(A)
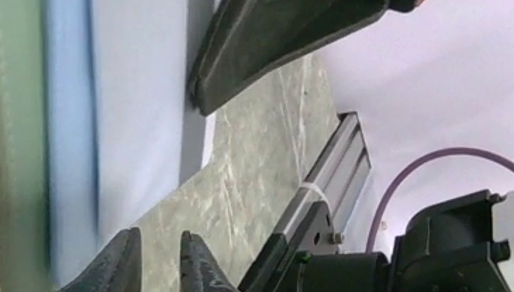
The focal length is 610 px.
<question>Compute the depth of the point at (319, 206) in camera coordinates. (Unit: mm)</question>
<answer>512 mm</answer>
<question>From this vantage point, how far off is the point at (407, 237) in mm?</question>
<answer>408 mm</answer>
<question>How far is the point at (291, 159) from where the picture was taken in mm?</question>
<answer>490 mm</answer>
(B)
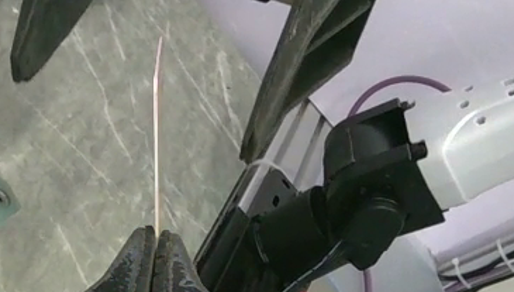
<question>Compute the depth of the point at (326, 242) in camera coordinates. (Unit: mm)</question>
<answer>437 mm</answer>
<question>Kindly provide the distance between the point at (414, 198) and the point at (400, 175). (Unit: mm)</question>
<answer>19 mm</answer>
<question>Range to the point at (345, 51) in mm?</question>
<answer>239 mm</answer>
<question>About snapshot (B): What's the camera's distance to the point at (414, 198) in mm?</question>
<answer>400 mm</answer>
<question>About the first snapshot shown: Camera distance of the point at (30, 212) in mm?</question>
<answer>131 mm</answer>
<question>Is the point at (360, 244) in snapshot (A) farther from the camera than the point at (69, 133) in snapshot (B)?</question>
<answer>Yes</answer>
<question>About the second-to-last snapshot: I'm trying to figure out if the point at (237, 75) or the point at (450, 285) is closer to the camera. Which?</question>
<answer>The point at (237, 75)</answer>
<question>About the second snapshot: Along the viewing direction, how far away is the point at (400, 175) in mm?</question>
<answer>393 mm</answer>
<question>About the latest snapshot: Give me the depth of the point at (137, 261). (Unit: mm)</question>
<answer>114 mm</answer>
